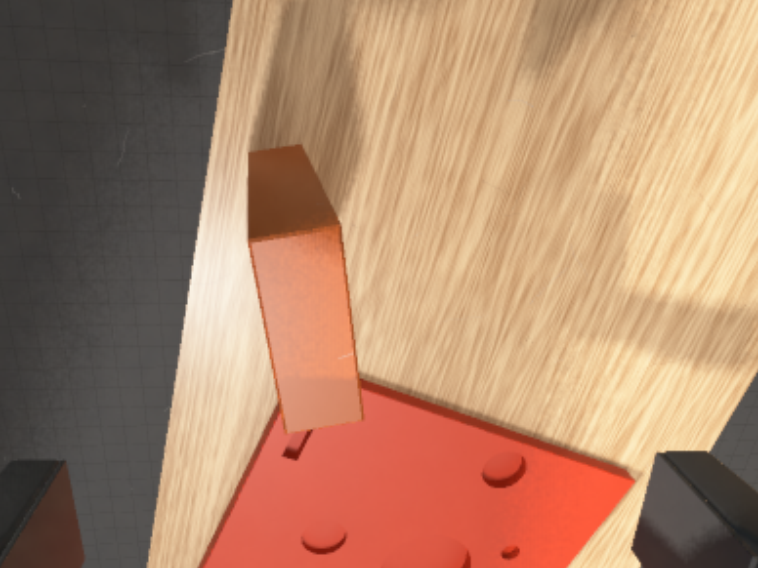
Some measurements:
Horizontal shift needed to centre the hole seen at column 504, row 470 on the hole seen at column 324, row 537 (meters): 0.100
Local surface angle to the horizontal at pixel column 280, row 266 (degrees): 0
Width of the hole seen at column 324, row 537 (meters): 0.024
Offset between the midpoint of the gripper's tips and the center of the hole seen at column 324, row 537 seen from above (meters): 0.159
